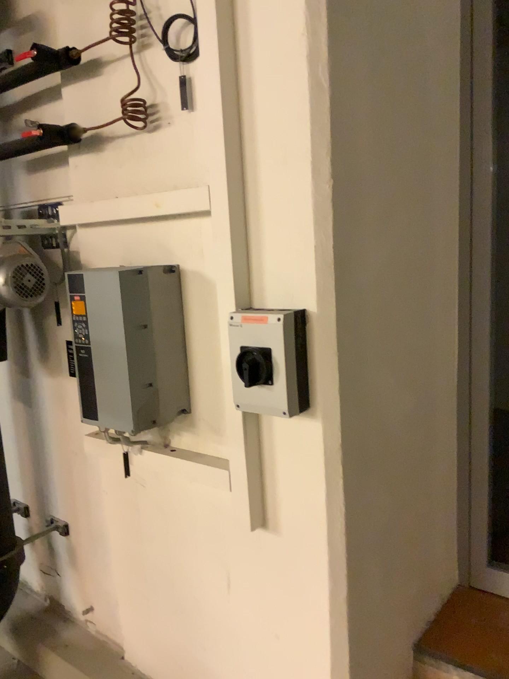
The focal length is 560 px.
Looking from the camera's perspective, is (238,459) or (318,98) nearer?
(318,98)

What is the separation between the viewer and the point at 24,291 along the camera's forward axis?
1.59 meters

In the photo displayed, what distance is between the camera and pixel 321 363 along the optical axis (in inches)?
49.8

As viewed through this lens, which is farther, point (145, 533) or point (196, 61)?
point (145, 533)

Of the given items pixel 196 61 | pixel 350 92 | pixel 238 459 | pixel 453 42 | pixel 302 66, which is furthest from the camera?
pixel 453 42

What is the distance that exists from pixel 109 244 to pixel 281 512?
910 mm

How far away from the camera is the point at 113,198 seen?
5.25 feet

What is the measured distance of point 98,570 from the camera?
2.08 m

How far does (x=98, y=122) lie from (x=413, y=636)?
182 centimetres

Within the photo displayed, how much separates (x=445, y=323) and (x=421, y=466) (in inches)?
17.7

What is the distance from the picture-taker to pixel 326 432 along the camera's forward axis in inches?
51.1

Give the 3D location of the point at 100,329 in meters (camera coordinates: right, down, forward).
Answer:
(-0.39, -0.01, 1.43)

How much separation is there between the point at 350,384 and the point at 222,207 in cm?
51

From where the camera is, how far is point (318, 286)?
1.25 meters

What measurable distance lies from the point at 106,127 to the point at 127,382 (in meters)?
0.73

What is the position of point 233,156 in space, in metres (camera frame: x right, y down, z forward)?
(-0.05, -0.40, 1.28)

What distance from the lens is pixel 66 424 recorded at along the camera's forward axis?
2.06 m

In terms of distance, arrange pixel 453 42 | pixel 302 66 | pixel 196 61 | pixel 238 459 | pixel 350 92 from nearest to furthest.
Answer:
pixel 302 66 → pixel 350 92 → pixel 196 61 → pixel 238 459 → pixel 453 42

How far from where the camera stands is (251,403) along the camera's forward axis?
130cm

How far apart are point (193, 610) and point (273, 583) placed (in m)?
0.37

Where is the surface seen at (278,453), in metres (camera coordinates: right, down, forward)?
(0.06, 0.30, 1.40)

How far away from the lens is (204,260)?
1.43 meters

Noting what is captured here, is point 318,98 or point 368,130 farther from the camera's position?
point 368,130
